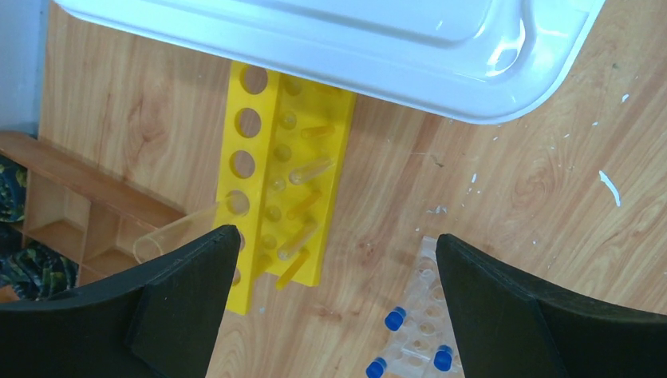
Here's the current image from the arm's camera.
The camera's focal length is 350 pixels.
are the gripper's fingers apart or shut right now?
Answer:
open, fingers apart
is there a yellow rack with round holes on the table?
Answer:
yes, there's a yellow rack with round holes on the table.
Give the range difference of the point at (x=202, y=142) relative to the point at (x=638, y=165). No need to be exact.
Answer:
Something like 103 mm.
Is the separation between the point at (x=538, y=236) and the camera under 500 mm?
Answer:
yes
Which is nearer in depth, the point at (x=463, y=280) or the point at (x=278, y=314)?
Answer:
The point at (x=463, y=280) is nearer.
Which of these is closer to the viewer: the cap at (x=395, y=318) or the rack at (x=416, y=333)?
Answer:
Going with the cap.
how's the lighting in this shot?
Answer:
bright and fairly even
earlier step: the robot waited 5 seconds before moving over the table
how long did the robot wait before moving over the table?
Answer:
5 seconds
